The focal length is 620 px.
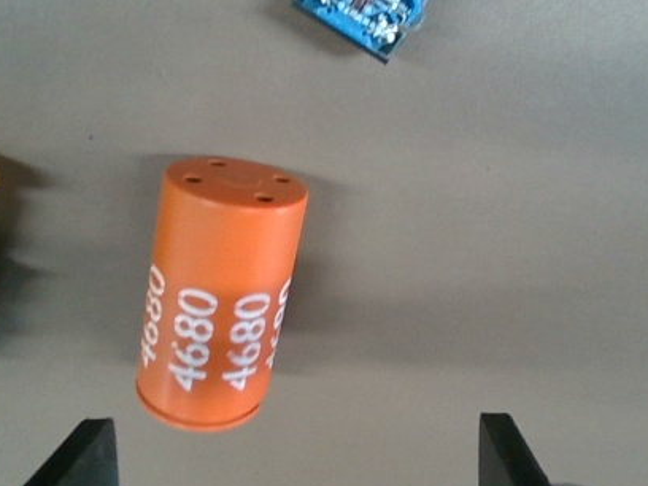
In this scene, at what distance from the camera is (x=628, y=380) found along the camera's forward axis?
25.8 centimetres

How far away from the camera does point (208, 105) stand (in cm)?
20.4

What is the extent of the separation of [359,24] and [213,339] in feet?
0.341

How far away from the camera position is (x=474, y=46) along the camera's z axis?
20.0cm

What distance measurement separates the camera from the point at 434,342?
246mm

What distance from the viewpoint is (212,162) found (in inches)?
8.07

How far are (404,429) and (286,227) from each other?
11.9cm

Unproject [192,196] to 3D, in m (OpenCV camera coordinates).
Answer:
(-0.038, -0.014, 0.178)

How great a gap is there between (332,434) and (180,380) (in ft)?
0.284

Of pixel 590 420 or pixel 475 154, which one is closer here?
pixel 475 154

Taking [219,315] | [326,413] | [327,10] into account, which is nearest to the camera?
[327,10]

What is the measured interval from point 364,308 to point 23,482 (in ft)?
0.519

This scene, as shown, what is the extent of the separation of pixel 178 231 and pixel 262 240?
25 millimetres

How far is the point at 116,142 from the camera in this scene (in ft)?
0.679

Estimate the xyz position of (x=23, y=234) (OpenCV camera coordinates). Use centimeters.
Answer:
(-10.6, -0.3, 21.9)

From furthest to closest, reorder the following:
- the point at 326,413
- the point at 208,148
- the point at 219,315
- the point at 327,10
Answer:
the point at 326,413, the point at 208,148, the point at 219,315, the point at 327,10

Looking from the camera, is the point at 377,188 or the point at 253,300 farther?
the point at 377,188

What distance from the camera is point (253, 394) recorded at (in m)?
0.210

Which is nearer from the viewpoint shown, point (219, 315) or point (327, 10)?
point (327, 10)

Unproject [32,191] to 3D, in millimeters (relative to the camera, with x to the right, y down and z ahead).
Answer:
(-100, -18, 213)

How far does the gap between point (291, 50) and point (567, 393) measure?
0.590 feet

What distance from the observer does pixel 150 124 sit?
20.5 centimetres

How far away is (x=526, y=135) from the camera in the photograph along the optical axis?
213mm
